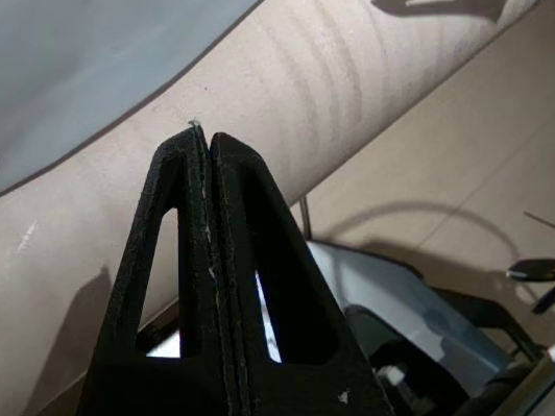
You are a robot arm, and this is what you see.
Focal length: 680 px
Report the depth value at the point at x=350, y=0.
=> The point at x=350, y=0 appears at a camera distance of 24.0 centimetres.
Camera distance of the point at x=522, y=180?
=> The estimated depth of the point at x=522, y=180 from the camera is 126.0 centimetres.
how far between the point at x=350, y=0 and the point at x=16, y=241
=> The point at x=350, y=0 and the point at x=16, y=241 sit about 14.1 centimetres from each other.
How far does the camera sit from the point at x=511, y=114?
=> The distance from the camera to the point at x=511, y=114 is 129.5 centimetres.
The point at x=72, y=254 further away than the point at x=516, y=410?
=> No.
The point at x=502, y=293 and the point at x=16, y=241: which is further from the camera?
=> Of the two, the point at x=502, y=293 and the point at x=16, y=241, the farther is the point at x=502, y=293.
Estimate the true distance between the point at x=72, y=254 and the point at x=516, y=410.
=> A straight line from the point at x=72, y=254 to the point at x=516, y=410 would be 34.2 centimetres long.
